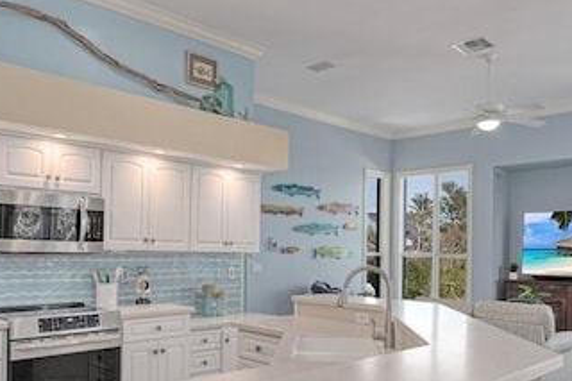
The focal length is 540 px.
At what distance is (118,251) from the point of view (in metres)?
4.25

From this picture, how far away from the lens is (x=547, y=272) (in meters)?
7.39

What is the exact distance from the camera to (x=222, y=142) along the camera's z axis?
4.51 meters

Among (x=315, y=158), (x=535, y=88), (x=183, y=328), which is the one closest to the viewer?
(x=183, y=328)

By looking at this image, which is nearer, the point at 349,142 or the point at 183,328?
the point at 183,328

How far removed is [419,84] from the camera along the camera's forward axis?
6184 millimetres

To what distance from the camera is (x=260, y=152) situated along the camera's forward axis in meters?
4.80

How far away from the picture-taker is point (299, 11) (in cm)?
434

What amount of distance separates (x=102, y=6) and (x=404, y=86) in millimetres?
3416

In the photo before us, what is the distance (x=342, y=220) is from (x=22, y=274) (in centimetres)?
473

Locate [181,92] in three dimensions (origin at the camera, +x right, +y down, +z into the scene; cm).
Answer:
(-86, -79, 458)

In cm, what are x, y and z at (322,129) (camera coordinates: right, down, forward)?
(50, -81, 756)

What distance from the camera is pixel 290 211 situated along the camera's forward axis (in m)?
6.92

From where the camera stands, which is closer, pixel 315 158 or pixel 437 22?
pixel 437 22

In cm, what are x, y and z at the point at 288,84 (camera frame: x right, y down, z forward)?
(3, -116, 626)

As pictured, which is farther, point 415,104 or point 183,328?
point 415,104

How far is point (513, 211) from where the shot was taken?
8.02 m

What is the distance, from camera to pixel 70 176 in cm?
381

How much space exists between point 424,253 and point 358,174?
163 cm

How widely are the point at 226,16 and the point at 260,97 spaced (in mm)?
2263

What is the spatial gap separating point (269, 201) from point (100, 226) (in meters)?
3.00

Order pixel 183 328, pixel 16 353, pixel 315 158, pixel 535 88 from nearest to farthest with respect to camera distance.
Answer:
pixel 16 353 → pixel 183 328 → pixel 535 88 → pixel 315 158

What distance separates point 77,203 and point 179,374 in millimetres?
1479
